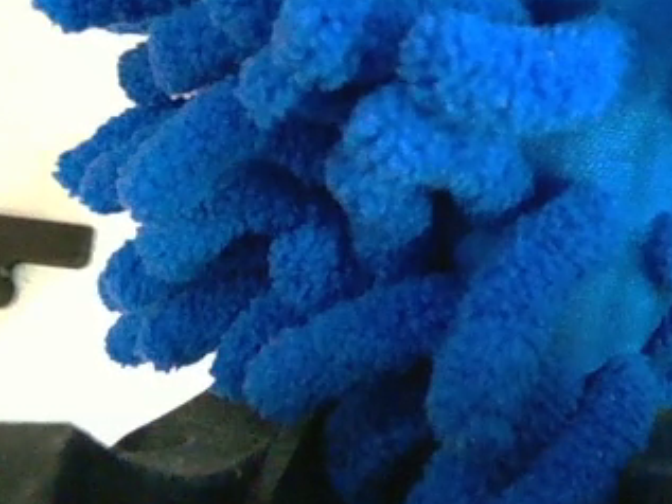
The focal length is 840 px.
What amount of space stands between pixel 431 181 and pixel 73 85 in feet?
1.240

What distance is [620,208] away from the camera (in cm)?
7.0

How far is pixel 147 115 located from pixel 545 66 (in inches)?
1.97

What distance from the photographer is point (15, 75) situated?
0.415 m

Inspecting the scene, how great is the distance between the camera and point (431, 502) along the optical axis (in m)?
0.072

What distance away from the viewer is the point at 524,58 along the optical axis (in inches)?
2.40

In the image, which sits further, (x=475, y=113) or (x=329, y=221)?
(x=329, y=221)

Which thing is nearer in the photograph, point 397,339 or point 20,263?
point 397,339

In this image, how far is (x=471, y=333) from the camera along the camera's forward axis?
0.069m

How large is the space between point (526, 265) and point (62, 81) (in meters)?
0.384

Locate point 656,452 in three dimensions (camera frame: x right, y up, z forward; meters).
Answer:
(0.027, -0.017, 0.068)

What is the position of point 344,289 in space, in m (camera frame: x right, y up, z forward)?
(0.001, -0.004, 0.084)

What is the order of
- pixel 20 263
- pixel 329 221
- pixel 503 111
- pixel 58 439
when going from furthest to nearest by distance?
pixel 20 263
pixel 329 221
pixel 503 111
pixel 58 439

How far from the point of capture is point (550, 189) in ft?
0.228

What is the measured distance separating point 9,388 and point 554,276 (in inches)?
15.77

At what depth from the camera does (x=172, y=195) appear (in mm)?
82

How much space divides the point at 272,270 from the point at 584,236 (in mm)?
32

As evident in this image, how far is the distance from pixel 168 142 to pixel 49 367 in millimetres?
367

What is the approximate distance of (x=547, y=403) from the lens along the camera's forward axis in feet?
0.237

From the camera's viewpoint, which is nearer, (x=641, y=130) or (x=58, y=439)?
(x=58, y=439)

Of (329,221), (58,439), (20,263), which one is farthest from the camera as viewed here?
(20,263)

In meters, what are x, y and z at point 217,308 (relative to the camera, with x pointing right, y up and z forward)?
(-0.013, -0.006, 0.095)

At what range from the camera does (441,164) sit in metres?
0.067
